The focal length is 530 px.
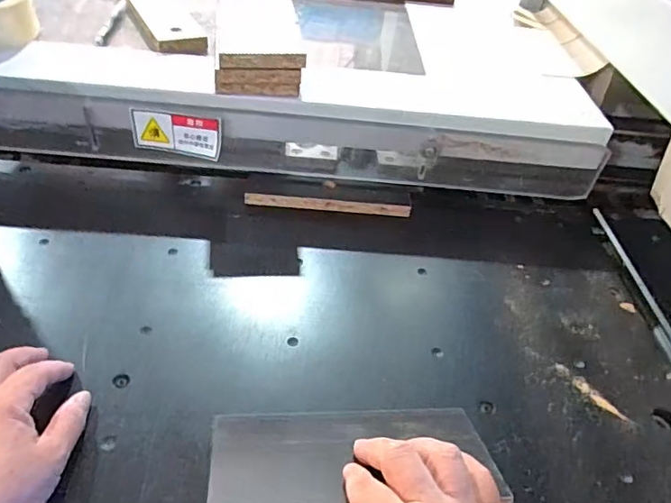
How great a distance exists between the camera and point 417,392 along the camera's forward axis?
1.468 feet

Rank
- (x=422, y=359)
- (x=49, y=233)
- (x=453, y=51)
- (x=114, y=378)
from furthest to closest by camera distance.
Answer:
(x=453, y=51)
(x=49, y=233)
(x=422, y=359)
(x=114, y=378)

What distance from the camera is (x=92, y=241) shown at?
1.828ft

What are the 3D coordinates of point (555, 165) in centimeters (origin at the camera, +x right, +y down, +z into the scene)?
(25.8, -10.1, 63.4)

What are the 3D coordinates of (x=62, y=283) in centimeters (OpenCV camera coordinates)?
(-26.5, 3.1, 50.6)

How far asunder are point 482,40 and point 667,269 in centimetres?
41.9

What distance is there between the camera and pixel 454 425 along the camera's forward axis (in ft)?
1.315

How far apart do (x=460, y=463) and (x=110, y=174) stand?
531 millimetres

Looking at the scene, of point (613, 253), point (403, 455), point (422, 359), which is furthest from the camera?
point (613, 253)

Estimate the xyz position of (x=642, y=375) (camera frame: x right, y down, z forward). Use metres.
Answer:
(0.275, 0.111, 0.487)

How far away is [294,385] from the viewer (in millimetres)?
441

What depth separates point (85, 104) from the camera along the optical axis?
591mm

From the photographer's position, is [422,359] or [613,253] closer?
[422,359]

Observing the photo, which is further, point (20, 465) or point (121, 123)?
point (121, 123)

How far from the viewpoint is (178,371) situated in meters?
0.438

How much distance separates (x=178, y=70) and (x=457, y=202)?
0.392m

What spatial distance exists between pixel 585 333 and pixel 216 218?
1.360 ft

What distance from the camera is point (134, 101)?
1.914 feet

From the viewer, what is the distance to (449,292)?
1.790 feet

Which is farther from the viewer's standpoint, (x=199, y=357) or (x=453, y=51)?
(x=453, y=51)

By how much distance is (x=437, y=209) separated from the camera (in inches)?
25.81

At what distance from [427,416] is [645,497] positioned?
16.8cm

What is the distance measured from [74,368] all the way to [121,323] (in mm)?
59
